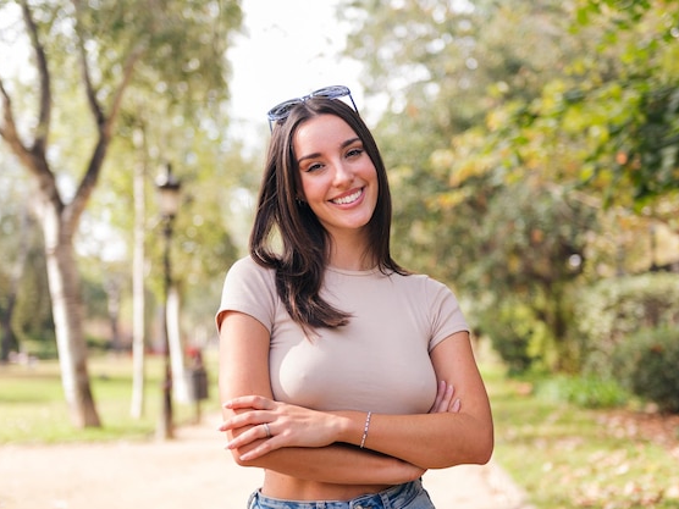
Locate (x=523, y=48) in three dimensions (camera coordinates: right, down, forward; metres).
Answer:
(3.25, -3.64, 14.20)

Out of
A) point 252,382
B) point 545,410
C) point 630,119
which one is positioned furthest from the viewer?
point 545,410

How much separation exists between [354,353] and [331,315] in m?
0.13

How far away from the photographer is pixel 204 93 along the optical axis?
1262cm

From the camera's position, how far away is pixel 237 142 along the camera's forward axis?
66.5 feet

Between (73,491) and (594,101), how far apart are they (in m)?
6.39

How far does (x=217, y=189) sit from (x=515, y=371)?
911cm

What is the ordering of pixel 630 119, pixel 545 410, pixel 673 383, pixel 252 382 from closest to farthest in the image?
pixel 252 382 < pixel 630 119 < pixel 673 383 < pixel 545 410

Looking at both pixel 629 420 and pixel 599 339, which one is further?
pixel 599 339

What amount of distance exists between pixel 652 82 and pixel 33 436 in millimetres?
10024

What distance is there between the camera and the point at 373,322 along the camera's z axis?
236cm

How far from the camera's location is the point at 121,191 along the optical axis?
18.2 metres

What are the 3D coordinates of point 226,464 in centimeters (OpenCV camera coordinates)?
(-141, 261, 1001)

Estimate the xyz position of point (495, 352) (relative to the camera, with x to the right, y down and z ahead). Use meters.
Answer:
(4.43, 2.78, 22.86)

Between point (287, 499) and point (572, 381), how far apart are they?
13.8m

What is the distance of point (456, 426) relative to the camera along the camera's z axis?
2.34 m

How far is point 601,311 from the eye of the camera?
589 inches

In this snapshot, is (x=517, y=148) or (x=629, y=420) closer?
(x=517, y=148)

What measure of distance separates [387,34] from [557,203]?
5.26 meters

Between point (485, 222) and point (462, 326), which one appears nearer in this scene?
point (462, 326)

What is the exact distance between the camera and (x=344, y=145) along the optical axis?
2477mm

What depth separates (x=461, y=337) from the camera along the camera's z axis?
8.28 ft

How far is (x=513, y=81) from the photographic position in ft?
48.0
